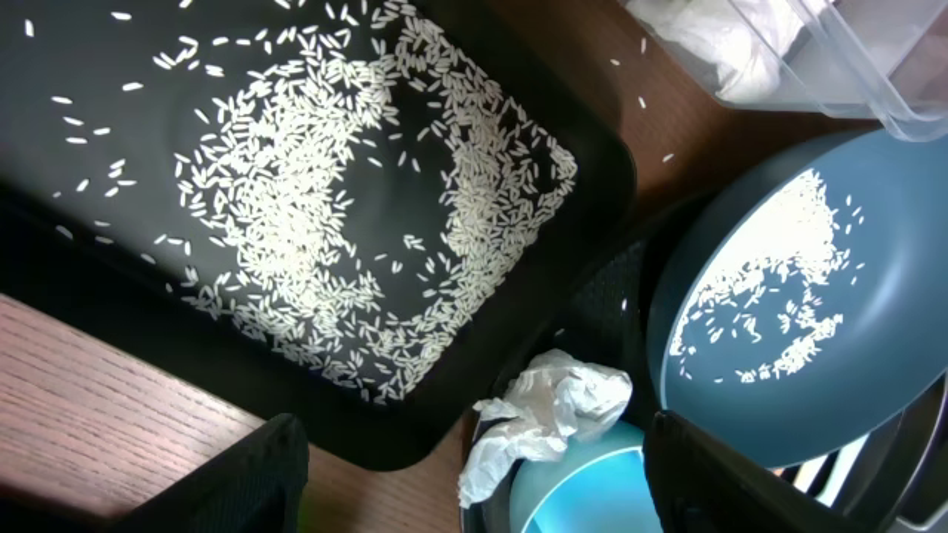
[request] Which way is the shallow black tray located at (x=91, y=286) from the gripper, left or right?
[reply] left
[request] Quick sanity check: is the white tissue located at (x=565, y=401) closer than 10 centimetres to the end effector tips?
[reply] no
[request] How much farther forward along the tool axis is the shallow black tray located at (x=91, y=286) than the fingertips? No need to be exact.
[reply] about 10 centimetres
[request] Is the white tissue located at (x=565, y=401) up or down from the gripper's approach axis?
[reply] down
